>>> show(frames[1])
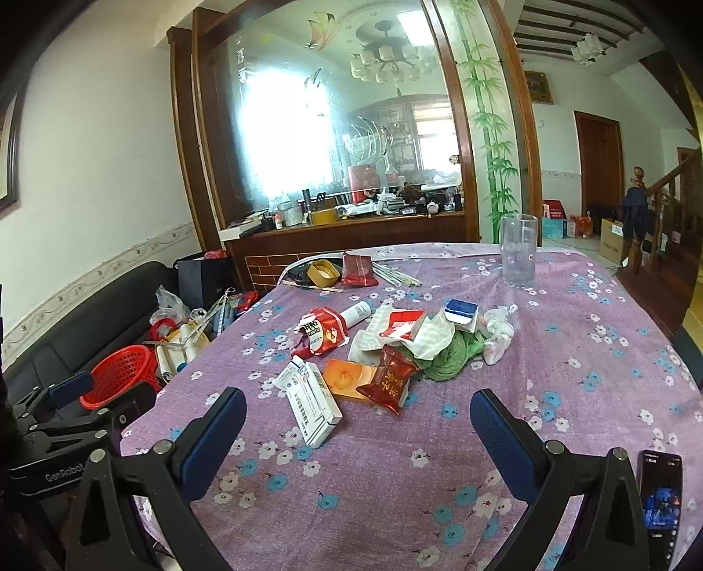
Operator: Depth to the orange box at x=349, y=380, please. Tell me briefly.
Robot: About 0.318 metres from the camera.
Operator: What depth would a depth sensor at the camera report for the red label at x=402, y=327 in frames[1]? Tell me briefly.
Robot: 0.306 metres from the camera.
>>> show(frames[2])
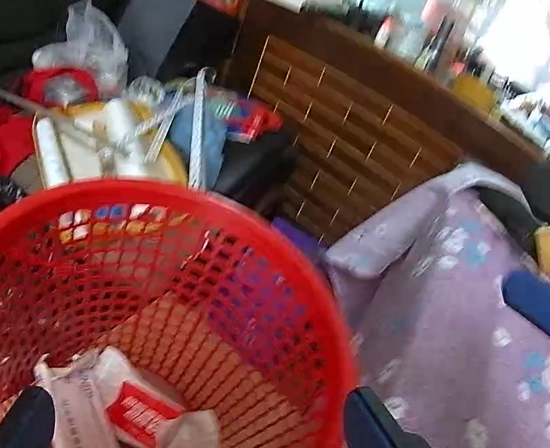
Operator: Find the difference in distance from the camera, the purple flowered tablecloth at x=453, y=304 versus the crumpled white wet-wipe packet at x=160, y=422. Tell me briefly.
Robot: 0.073 metres.
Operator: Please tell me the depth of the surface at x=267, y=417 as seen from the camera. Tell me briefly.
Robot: Maybe 0.235 metres.
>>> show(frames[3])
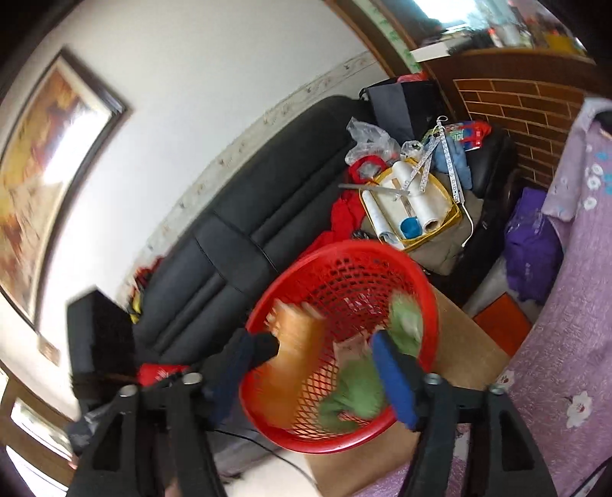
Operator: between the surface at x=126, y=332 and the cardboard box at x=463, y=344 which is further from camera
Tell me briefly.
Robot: Farther: the cardboard box at x=463, y=344
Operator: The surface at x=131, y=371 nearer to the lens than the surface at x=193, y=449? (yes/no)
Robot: No.
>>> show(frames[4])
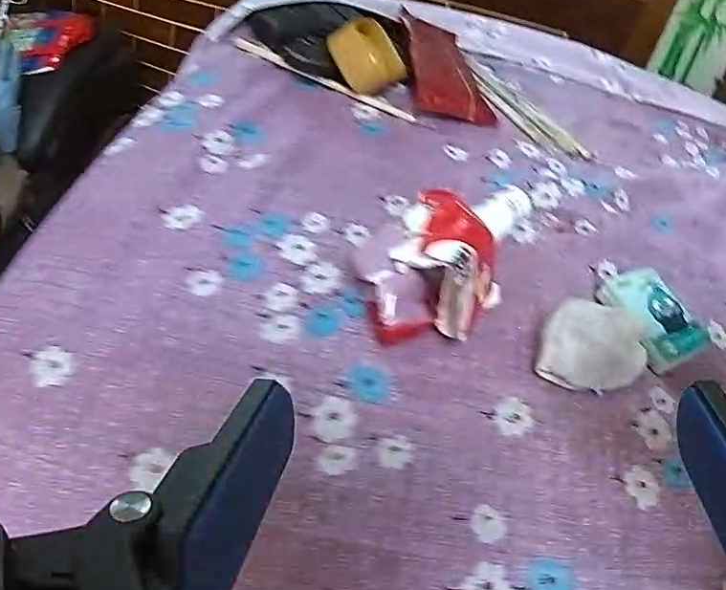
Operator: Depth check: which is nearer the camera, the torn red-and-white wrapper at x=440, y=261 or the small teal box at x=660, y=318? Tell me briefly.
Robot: Closer: the torn red-and-white wrapper
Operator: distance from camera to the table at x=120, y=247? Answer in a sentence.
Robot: It's about 0.338 metres away.
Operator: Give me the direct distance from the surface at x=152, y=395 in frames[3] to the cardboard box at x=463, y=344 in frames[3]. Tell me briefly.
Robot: Best guess: 0.325 metres.
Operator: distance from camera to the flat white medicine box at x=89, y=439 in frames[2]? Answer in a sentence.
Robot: I'd estimate 0.239 metres.
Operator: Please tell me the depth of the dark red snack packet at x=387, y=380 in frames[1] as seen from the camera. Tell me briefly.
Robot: Approximately 0.271 metres.
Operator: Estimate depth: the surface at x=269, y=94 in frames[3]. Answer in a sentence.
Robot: Its depth is about 0.913 metres.
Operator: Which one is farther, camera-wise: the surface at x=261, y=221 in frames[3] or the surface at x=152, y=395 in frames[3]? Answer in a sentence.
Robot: The surface at x=261, y=221 in frames[3] is further.
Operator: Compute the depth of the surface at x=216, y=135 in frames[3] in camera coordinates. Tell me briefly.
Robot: 0.939 metres, roughly.
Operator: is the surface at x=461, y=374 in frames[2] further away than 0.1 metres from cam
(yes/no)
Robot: Yes.
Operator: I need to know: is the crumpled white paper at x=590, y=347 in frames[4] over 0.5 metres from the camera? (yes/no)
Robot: No.
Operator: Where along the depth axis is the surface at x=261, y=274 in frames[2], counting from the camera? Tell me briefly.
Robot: Roughly 0.256 metres.
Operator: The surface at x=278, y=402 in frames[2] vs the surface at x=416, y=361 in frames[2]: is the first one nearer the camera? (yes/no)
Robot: Yes.
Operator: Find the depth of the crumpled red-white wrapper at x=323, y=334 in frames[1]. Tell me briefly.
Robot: Around 0.407 metres.
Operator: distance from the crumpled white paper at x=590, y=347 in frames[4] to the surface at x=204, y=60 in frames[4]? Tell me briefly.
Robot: ~0.419 metres
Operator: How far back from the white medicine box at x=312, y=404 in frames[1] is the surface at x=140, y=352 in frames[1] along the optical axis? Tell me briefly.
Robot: About 0.165 metres further away.
